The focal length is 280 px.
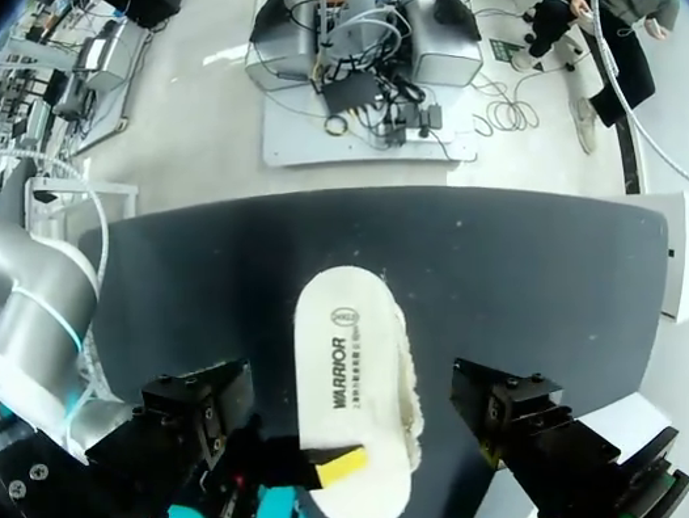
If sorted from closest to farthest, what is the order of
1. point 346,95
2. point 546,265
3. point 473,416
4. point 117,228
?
point 473,416 < point 546,265 < point 117,228 < point 346,95

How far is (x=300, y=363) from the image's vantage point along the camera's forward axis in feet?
0.56

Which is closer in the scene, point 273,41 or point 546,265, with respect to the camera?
point 546,265

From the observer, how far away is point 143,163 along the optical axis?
1.10 metres

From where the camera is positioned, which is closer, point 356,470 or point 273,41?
point 356,470

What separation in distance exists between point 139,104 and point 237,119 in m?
0.76

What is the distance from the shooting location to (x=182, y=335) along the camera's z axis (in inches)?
13.89

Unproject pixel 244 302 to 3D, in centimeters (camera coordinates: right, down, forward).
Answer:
(-12.8, 5.4, 33.5)

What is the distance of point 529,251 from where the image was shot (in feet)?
0.96

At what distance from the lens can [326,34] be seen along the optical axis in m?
0.63

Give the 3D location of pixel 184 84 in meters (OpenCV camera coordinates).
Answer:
(-0.823, -0.900, 1.034)

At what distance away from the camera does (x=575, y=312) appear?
0.961 ft

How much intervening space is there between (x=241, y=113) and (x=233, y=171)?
0.26 meters

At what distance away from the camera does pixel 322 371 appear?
169 mm

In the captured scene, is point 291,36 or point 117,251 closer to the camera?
point 117,251

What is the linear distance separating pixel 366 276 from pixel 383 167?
904mm

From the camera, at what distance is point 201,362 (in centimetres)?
35.5

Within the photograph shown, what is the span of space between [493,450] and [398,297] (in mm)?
256

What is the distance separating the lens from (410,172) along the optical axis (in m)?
0.98

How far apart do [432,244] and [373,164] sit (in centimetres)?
76.7

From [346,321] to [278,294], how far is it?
178 mm

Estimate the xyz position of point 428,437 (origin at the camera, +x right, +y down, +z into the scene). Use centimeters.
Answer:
(12.5, 26.3, 33.6)

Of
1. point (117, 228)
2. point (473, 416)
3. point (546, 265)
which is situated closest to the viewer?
point (473, 416)
